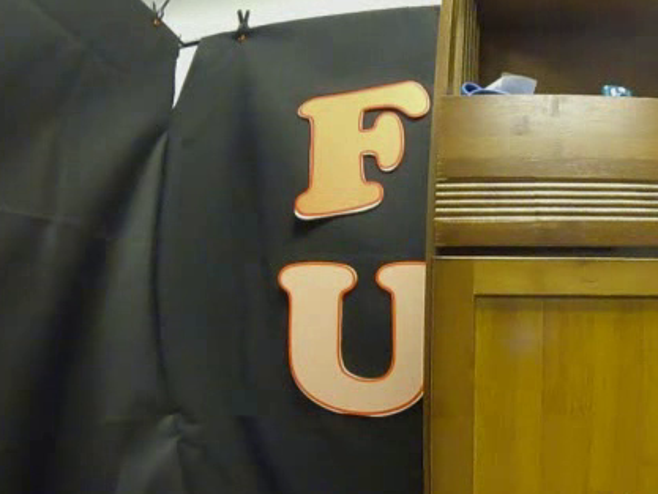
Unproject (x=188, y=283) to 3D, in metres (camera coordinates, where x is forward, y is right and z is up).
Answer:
(1.012, -0.292, -0.078)

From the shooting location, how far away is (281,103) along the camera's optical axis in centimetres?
112.4

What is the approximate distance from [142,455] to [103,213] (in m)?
0.501

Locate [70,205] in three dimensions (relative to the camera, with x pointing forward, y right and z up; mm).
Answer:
(821, -472, 88)

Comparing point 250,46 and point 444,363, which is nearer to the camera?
point 444,363

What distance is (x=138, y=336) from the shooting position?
0.909 m

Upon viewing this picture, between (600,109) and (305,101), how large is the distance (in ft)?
2.691

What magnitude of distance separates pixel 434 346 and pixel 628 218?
18.9cm

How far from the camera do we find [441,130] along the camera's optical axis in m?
0.414

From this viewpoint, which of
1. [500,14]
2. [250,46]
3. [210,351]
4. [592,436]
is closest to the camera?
[592,436]

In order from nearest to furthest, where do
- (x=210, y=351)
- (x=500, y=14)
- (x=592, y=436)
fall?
(x=592, y=436)
(x=500, y=14)
(x=210, y=351)

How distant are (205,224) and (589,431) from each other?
0.900 meters

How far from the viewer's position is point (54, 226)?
0.783 m

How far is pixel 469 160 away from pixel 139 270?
2.473 ft

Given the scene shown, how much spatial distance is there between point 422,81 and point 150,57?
653mm

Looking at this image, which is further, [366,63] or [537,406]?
[366,63]

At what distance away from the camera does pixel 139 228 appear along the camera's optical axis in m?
0.980

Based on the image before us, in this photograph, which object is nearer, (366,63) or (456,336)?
(456,336)

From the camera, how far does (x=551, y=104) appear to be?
0.384 m

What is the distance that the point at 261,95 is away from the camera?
3.789ft

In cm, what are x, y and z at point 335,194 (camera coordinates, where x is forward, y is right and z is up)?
(100.3, 1.0, 11.7)

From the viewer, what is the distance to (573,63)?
2.583 ft

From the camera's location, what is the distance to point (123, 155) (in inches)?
38.20
